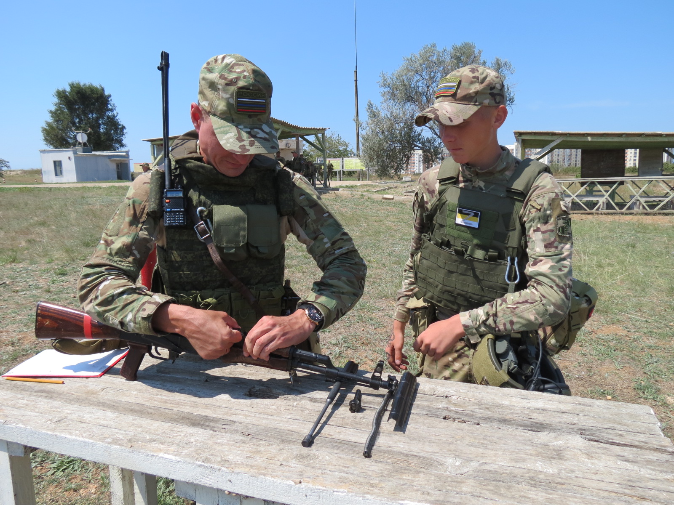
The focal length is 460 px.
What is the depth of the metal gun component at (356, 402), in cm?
167.6
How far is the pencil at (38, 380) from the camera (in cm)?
197.1
